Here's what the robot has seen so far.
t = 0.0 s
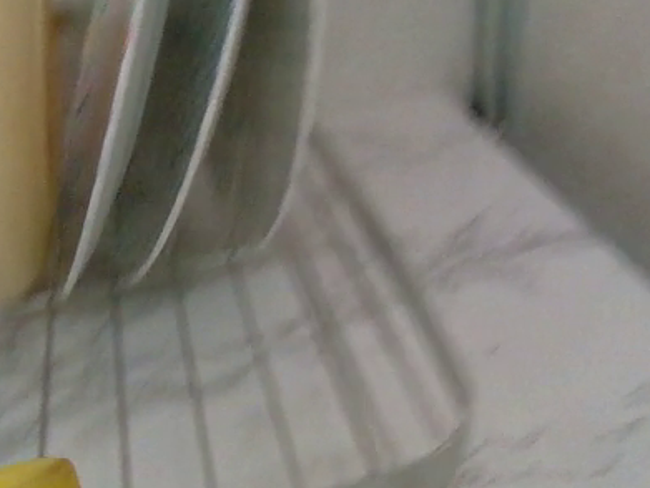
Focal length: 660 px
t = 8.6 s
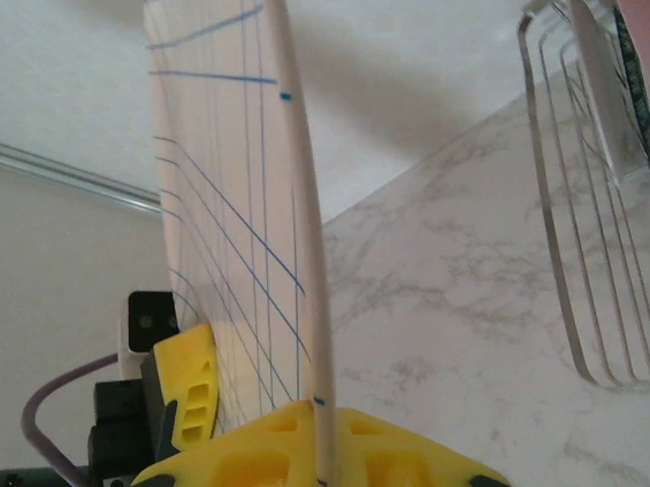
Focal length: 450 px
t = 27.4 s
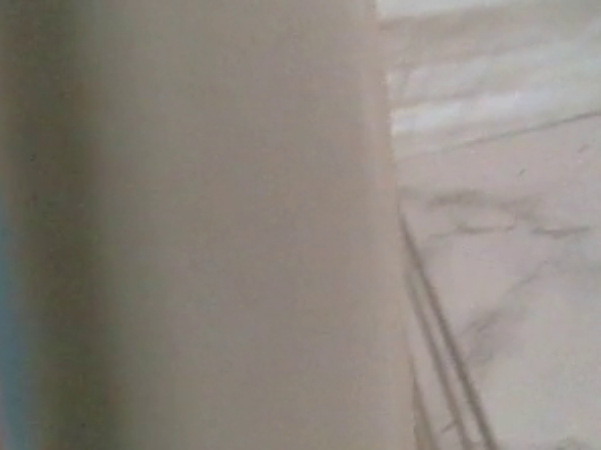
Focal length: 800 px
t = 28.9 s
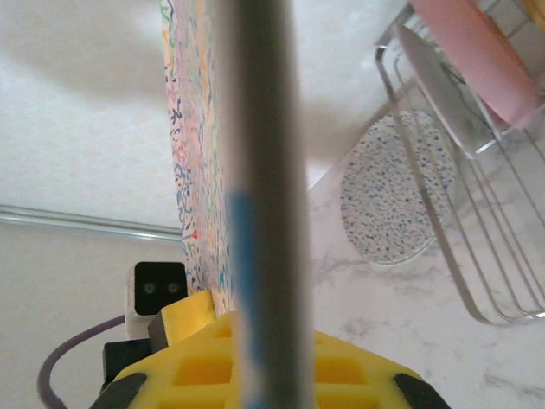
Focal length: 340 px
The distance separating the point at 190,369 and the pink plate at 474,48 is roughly 323 mm.
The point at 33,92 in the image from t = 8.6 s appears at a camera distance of 656 mm.
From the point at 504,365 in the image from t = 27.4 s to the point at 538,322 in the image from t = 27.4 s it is 30 mm.
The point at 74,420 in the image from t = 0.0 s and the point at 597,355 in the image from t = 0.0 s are 247 mm apart.
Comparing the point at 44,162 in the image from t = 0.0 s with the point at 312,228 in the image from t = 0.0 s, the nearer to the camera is the point at 44,162 in the image from t = 0.0 s.
